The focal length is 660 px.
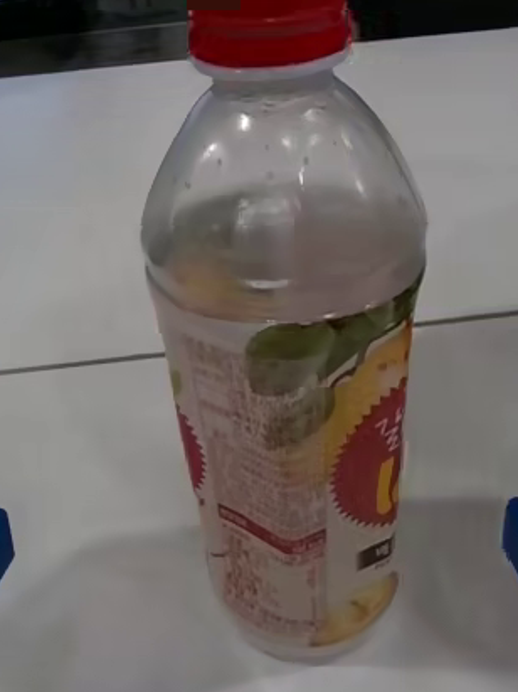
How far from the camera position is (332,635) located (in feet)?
0.701

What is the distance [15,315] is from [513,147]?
412mm

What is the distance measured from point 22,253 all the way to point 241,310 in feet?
1.211

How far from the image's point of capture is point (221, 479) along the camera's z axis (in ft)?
0.601

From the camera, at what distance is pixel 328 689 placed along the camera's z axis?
0.218 metres

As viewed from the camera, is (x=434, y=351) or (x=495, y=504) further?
(x=434, y=351)

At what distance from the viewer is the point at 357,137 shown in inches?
5.33

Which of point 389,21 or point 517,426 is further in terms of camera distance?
point 389,21

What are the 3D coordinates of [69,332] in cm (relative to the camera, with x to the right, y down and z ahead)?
(-11.1, -0.8, 38.7)

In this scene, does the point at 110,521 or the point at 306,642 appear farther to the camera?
the point at 110,521

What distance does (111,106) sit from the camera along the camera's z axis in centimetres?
70.6

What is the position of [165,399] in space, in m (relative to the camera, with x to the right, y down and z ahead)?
(-0.047, 0.027, 0.334)

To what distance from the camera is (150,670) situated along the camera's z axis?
227 millimetres

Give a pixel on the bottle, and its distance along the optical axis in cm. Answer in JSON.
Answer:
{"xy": [290, 302], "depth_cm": 13.7}

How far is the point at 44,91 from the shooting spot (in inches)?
30.32

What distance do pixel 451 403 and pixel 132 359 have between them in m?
0.170

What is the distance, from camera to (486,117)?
60.1 cm

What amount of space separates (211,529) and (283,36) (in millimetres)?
144
